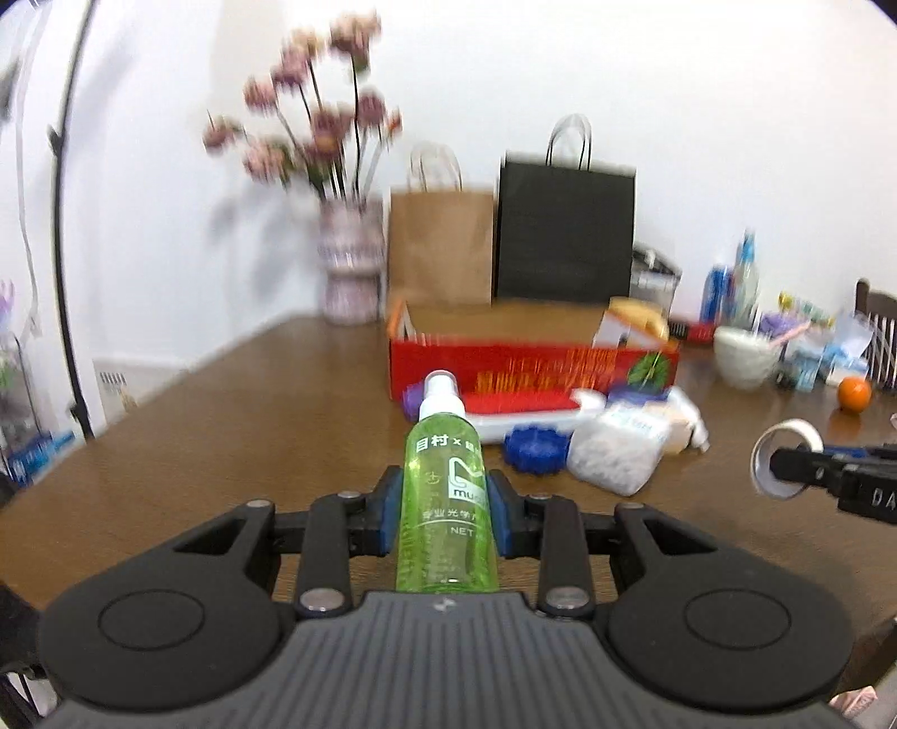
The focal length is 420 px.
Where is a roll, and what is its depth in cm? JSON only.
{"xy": [762, 450], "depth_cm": 19.0}
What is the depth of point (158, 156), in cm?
78.1
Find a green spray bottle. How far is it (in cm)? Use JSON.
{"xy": [446, 493], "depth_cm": 13.6}
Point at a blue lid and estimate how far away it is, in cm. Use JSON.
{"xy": [533, 443], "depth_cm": 32.2}
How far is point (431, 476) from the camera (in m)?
0.14
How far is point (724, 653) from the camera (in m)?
0.04
